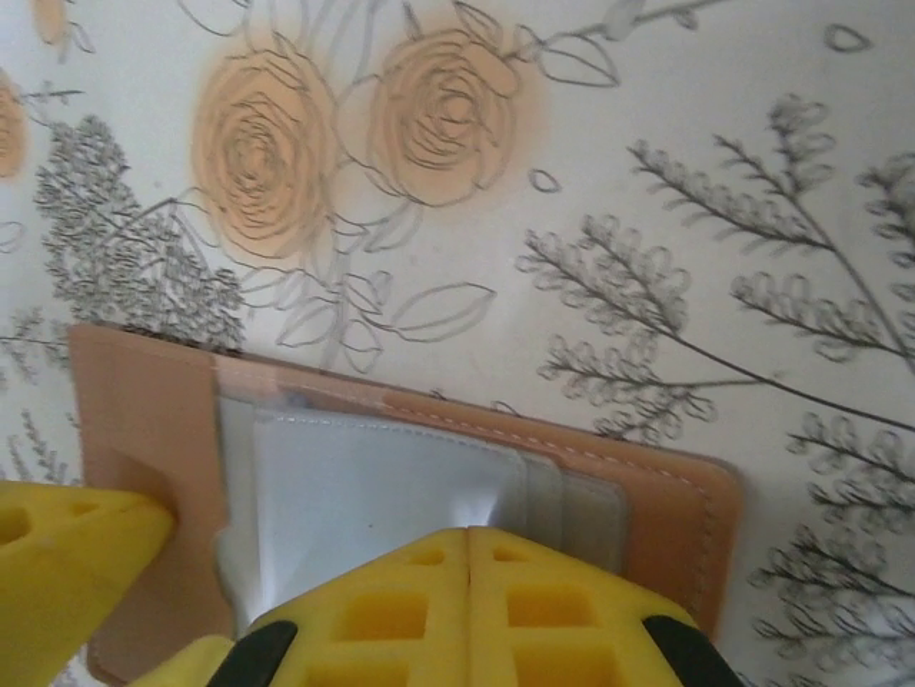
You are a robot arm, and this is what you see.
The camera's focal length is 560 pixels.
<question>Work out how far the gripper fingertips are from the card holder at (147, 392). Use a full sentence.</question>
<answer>The Euclidean distance from the gripper fingertips to the card holder at (147, 392) is 95 mm.</answer>
